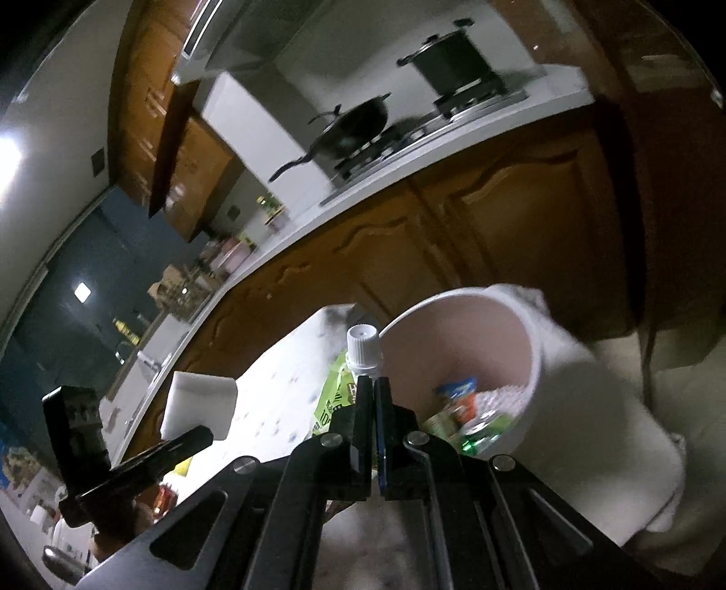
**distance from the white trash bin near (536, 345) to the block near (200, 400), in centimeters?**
25.5 centimeters

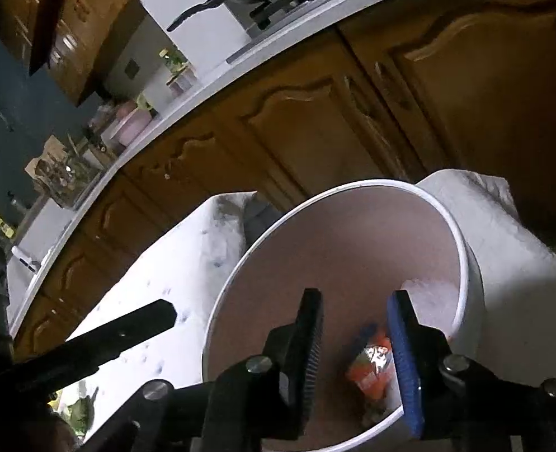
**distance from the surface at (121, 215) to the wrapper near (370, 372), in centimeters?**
153.3 centimeters

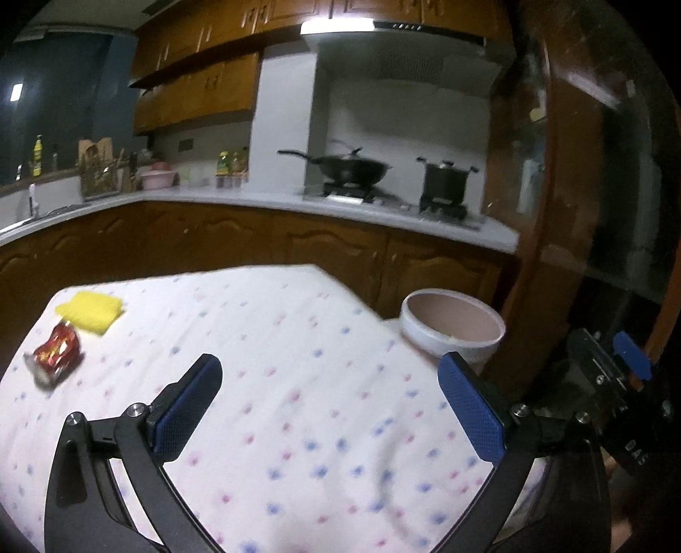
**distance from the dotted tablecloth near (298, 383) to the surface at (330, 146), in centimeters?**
137.6 centimeters

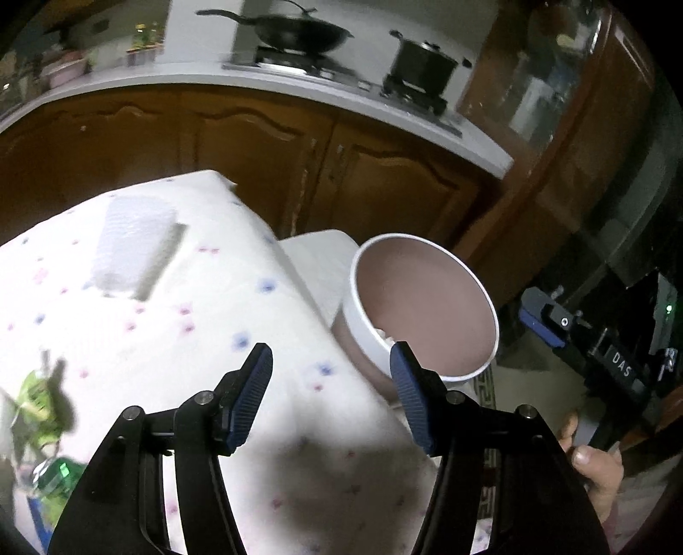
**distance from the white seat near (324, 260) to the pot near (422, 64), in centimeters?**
70.1 centimeters

